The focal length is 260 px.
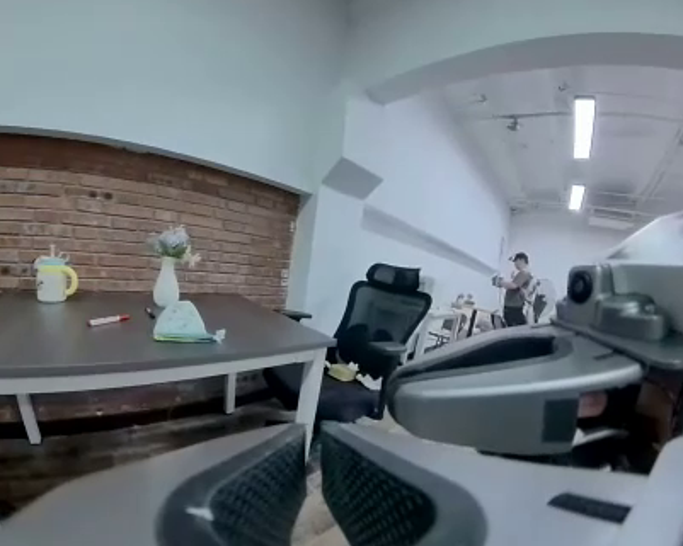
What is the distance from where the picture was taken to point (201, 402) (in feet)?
4.214

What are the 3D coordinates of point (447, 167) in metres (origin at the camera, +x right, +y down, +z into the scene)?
(1.282, -1.289, 2.970)

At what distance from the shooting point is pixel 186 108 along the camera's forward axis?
38.49 inches

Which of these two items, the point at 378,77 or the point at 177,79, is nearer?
the point at 177,79

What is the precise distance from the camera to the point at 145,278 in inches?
41.35

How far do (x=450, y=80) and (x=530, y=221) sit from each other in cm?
514.1

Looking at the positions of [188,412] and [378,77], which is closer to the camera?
[188,412]

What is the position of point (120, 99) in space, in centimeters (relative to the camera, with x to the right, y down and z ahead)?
(-90.0, -77.2, 76.0)

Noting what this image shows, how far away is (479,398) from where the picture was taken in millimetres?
87

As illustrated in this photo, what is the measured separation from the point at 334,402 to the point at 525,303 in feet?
11.764

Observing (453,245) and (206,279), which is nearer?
(206,279)

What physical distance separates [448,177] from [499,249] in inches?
119.48

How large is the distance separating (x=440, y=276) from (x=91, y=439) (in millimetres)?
3778

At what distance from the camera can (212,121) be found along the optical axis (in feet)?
3.539

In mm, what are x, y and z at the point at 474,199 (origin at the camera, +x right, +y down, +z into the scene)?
(2024, -1138, 3724)

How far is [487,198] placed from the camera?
13.979 ft

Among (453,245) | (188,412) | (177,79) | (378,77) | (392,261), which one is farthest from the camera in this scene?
(453,245)

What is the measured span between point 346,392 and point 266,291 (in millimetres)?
811

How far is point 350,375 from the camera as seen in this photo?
4.184 feet

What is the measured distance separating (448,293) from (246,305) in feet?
10.652

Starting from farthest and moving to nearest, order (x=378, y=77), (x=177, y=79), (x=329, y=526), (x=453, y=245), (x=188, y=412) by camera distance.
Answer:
(x=453, y=245)
(x=378, y=77)
(x=188, y=412)
(x=177, y=79)
(x=329, y=526)

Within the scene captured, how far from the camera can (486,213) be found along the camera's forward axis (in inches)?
166.74

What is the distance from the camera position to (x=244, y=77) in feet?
3.774
